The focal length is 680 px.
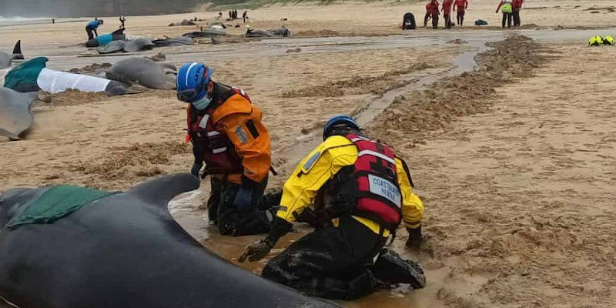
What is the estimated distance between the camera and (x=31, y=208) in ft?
15.9

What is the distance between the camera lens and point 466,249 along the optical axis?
5.38 meters

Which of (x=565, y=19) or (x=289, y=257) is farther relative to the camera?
(x=565, y=19)

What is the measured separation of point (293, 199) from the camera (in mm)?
4414

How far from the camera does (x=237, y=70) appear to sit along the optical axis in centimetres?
1827

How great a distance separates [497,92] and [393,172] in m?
8.62

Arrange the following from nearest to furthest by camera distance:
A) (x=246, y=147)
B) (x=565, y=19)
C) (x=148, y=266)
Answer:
(x=148, y=266), (x=246, y=147), (x=565, y=19)

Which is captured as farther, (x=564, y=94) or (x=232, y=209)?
(x=564, y=94)

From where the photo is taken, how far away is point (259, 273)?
514 centimetres

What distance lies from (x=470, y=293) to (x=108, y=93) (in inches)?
445

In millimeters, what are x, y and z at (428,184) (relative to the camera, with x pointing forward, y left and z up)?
(7191, -1278, -323)

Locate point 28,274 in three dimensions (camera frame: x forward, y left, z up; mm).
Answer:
(4344, 1788, -772)

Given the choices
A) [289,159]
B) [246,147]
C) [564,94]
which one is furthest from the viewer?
[564,94]

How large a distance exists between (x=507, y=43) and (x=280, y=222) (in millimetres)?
19805

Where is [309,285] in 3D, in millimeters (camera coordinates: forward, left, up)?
(4582, -8, -887)

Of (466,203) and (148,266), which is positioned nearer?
(148,266)

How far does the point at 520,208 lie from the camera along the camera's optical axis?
625cm

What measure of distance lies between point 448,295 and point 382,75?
1119cm

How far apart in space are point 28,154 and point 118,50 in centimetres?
1885

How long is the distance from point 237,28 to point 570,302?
138ft

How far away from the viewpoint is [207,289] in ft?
11.8

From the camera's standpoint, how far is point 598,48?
19156 mm

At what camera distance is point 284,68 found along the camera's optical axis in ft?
58.9
